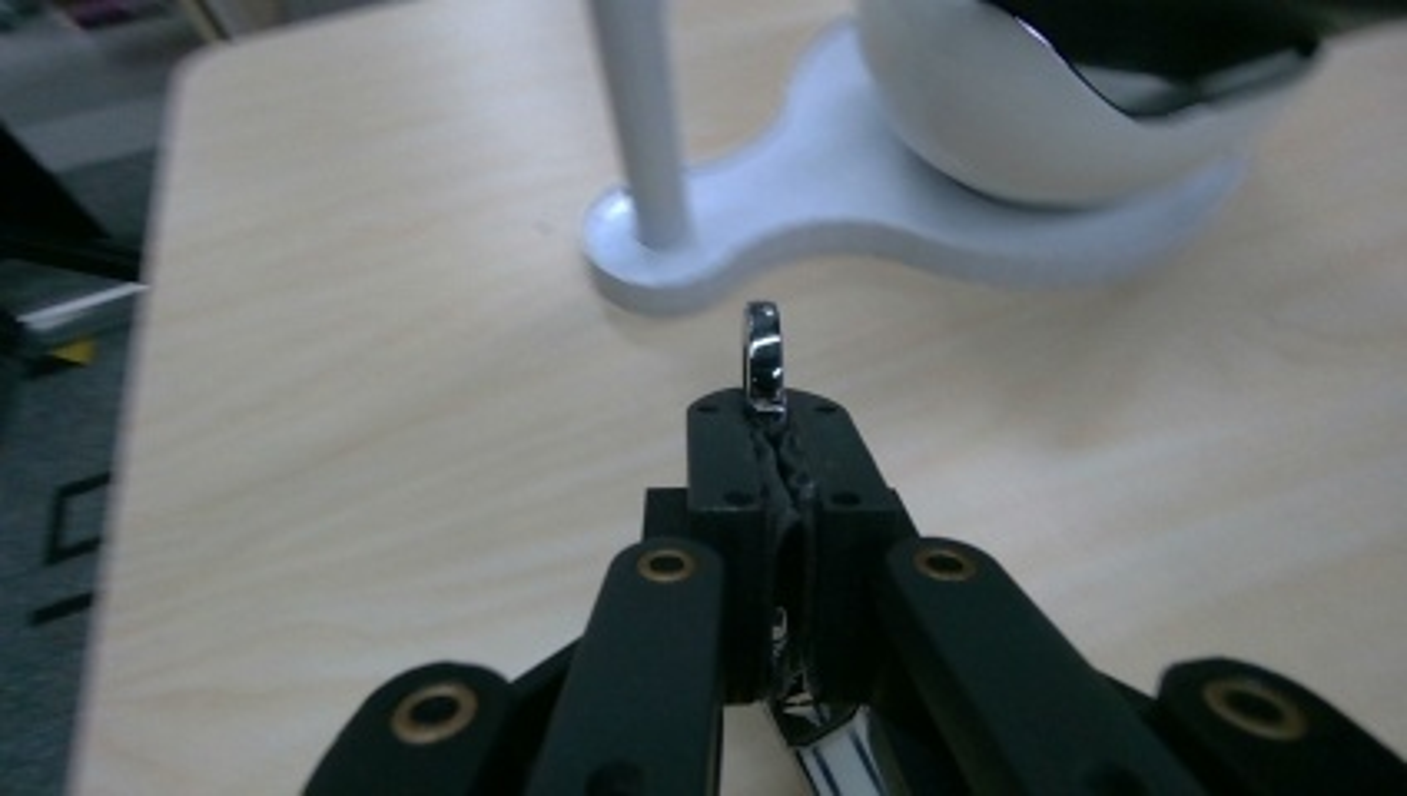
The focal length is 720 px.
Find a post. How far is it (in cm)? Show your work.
Pixel: (642, 114)
Endpoints: (614, 126), (674, 119)
Size in the image = √((674 - 614)² + (126 - 119)²) = 60 px
Actual size ≈ 1.9 cm
Depth = focal length × actual size / size in the image = 720 × 1.9 / 60 = 22.8 cm
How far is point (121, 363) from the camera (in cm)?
116.9
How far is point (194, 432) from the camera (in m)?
0.243
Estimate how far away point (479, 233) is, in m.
0.283
